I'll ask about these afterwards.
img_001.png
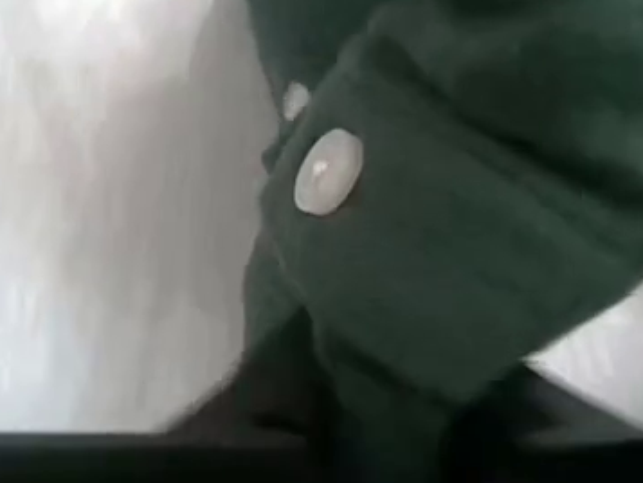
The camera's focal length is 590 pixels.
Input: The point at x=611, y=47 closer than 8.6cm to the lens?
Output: Yes
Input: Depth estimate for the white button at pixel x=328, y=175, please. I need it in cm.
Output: 8.3cm
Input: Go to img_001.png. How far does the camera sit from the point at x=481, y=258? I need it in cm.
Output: 7.1cm
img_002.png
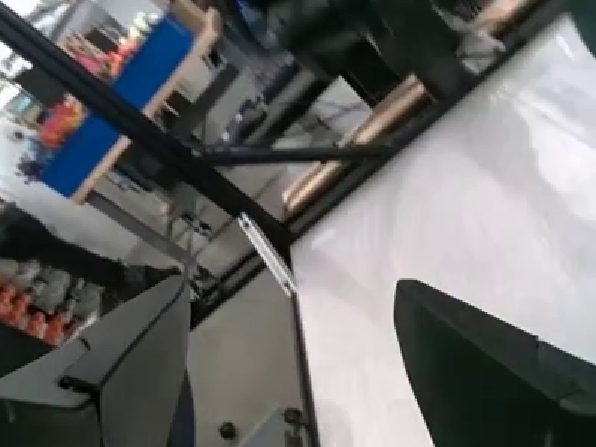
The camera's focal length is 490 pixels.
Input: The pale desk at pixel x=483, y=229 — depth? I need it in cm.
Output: 57.0cm
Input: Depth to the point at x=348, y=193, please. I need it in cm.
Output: 81.7cm
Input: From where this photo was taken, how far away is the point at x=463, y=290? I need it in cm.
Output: 53.9cm
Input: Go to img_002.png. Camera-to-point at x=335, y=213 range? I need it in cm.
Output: 81.9cm
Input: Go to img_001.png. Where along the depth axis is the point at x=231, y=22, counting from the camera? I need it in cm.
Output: 25.4cm
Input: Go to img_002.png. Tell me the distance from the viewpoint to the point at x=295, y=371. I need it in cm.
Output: 65.6cm
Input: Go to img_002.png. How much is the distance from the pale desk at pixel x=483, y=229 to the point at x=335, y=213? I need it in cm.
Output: 29.0cm
